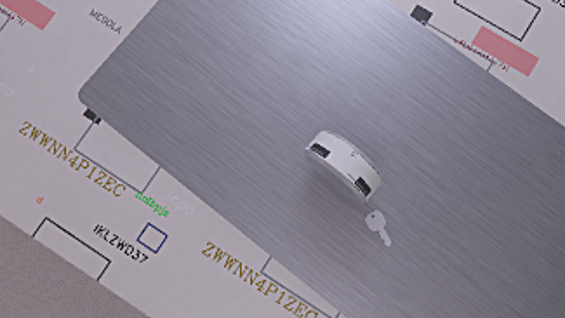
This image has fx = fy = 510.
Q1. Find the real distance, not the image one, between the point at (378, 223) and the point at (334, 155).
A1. around 11.4 centimeters

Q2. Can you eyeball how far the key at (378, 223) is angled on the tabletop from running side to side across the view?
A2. around 63°

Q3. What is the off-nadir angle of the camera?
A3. around 11°

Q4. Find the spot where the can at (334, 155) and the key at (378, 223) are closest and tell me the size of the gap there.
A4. around 2.5 centimeters

